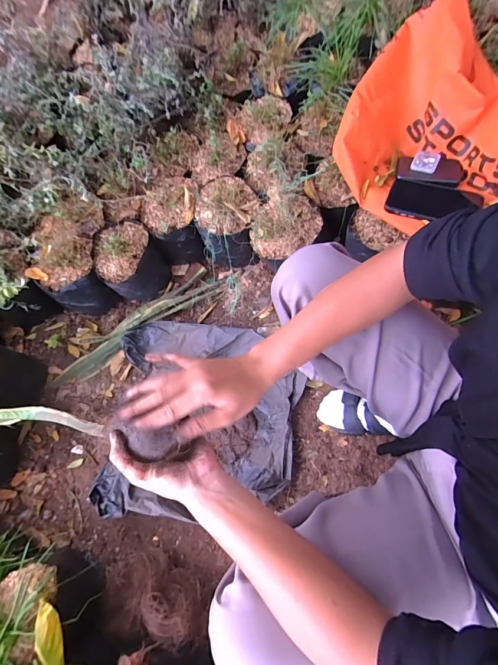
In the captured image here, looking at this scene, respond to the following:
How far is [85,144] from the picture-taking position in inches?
31.86

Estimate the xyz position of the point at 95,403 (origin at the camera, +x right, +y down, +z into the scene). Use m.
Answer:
(-0.388, 0.180, 0.836)

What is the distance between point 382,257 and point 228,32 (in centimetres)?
91.0

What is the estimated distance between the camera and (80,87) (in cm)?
88.2

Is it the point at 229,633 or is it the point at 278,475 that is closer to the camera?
the point at 229,633

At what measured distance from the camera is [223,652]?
302mm

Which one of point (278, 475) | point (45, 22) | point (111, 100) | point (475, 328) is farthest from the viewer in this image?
point (45, 22)

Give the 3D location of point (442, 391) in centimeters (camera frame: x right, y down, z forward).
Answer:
(26.4, 8.1, 44.8)

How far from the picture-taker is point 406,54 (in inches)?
23.28

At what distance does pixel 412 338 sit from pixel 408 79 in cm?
50.2

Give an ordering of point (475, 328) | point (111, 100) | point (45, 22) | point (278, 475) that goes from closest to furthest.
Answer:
point (475, 328) < point (278, 475) < point (111, 100) < point (45, 22)

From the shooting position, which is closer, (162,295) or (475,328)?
(475,328)

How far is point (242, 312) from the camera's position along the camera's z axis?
2.801 ft

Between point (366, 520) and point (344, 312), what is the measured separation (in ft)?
0.852

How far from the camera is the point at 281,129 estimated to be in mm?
763

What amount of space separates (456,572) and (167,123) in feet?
3.448

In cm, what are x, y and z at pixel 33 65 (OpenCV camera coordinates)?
(-53.1, -65.6, 81.2)

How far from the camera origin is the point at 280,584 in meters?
0.288

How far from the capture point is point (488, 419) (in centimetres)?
26.4

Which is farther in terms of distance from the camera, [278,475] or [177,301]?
[177,301]

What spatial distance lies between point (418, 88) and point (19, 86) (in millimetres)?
886

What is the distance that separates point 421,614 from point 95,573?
65.6 centimetres

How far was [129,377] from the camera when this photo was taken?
2.771ft
